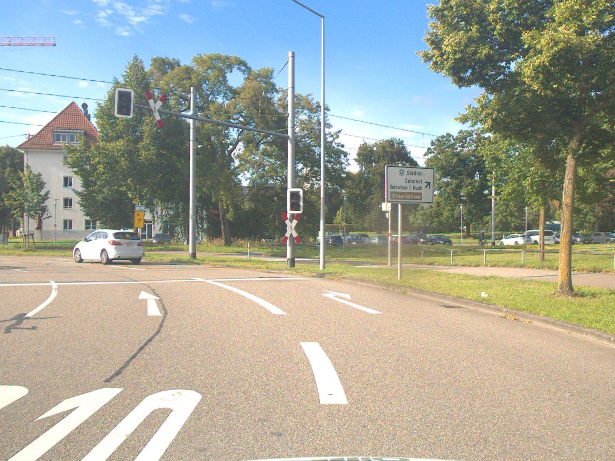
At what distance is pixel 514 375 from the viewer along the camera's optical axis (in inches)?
259

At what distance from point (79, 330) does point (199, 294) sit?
6035 millimetres

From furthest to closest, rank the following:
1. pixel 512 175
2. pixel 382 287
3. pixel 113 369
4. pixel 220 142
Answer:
pixel 220 142 → pixel 512 175 → pixel 382 287 → pixel 113 369

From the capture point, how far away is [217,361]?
7.27 m

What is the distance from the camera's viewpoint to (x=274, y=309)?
12.2 metres

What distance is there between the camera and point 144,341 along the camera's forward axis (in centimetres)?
857

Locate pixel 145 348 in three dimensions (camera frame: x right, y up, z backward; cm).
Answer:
(-202, -140, -784)

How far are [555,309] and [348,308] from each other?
395 centimetres

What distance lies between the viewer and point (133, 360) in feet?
23.6

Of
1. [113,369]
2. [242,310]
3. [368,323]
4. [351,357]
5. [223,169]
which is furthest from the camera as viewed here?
[223,169]

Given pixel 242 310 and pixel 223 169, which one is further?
pixel 223 169

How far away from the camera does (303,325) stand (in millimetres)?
10075

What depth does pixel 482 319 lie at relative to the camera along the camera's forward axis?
1123 cm

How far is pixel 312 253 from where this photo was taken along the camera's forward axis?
134 feet

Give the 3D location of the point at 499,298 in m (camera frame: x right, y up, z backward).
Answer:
(4.13, -1.40, -13.21)

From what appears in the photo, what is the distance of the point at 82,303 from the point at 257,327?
4933 millimetres

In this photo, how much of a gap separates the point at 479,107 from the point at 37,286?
1259 cm

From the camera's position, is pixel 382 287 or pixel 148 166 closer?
pixel 382 287

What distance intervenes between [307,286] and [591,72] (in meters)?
8.85

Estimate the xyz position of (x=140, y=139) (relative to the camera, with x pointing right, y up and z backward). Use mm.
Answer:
(-9732, 5074, -36495)

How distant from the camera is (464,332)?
9.59 metres

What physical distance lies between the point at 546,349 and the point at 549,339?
2.85 ft

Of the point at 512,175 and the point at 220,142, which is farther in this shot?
the point at 220,142
